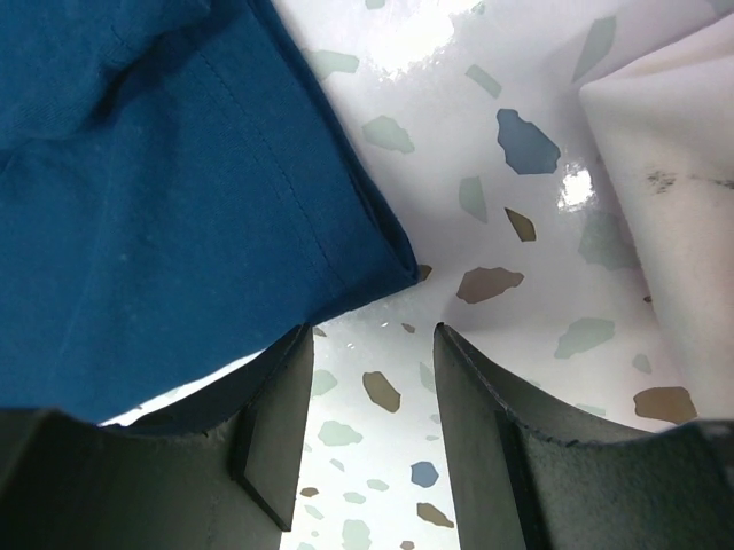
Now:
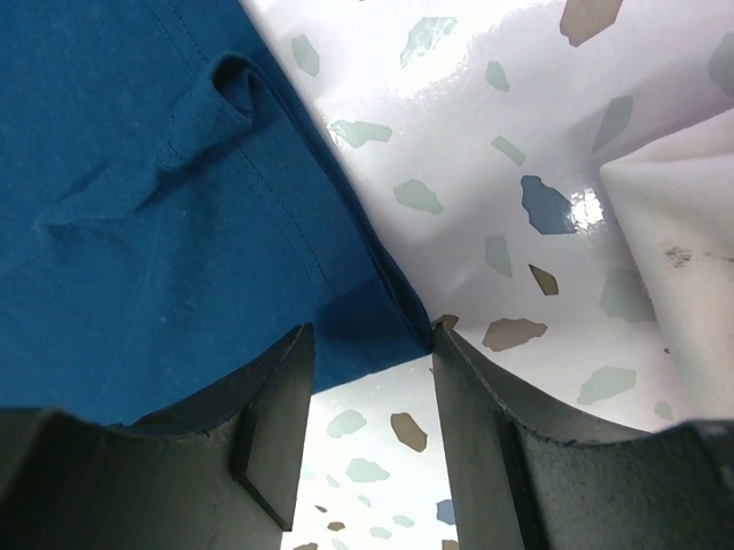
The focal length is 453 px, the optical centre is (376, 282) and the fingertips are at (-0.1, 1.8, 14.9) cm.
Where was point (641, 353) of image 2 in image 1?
[620, 303]
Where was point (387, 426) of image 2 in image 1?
[359, 386]
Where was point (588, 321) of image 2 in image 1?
[566, 269]
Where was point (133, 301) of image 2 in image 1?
[91, 240]
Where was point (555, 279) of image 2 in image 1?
[532, 223]
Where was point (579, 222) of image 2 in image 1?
[558, 161]
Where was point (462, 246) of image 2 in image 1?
[435, 189]
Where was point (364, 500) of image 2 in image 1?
[337, 464]
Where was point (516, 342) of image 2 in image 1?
[492, 292]
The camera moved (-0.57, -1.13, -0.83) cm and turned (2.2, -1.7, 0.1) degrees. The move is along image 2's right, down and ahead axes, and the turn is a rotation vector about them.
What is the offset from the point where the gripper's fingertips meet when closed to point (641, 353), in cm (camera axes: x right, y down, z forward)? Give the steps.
Match in image 1: (620, 303)
Lens distortion: small
With the camera's turn undone = (620, 303) rotated by (-2.2, 1.7, -0.1) degrees = (638, 321)
Parallax in y = 321 − 353 = -32 px
Pixels from centre = 321 − 282 = 39 px
Depth = (focal length × move down − pixels from centre × move ahead) / parallax = (453 × (-1.13) − 39 × (-0.83)) / (-32) = (-511.89 − (-32.37)) / (-32) = -479.52 / (-32) = 15.0 cm
Right of the camera = (x − centre x) × depth / focal length = (641 − 376) × 15.0 / 453 = 8.8 cm
Down from the camera = (y − centre y) × depth / focal length = (353 − 282) × 15.0 / 453 = 2.4 cm
Offset = (right, down, depth) − fingertips = (8.8, 2.4, 15.0) − (-0.1, 1.8, 14.9) = (8.9, 0.6, 0.1) cm
Between the fingers? no
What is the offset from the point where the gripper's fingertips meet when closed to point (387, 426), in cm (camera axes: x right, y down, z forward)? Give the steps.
Match in image 1: (359, 386)
Lens distortion: small
With the camera's turn undone = (359, 386) rotated by (-2.2, 1.7, -0.1) degrees = (373, 404)
Parallax in y = 404 − 426 = -22 px
Pixels from centre = 404 − 282 = 122 px
Depth = (focal length × move down − pixels from centre × move ahead) / parallax = (453 × (-1.13) − 122 × (-0.83)) / (-22) = (-511.89 − (-101.26)) / (-22) = -410.63 / (-22) = 18.7 cm
Right of the camera = (x − centre x) × depth / focal length = (387 − 376) × 18.7 / 453 = 0.5 cm
Down from the camera = (y − centre y) × depth / focal length = (426 − 282) × 18.7 / 453 = 5.9 cm
Offset = (right, down, depth) − fingertips = (0.5, 5.9, 18.7) − (-0.1, 1.8, 14.9) = (0.6, 4.1, 3.8) cm
Between the fingers? no
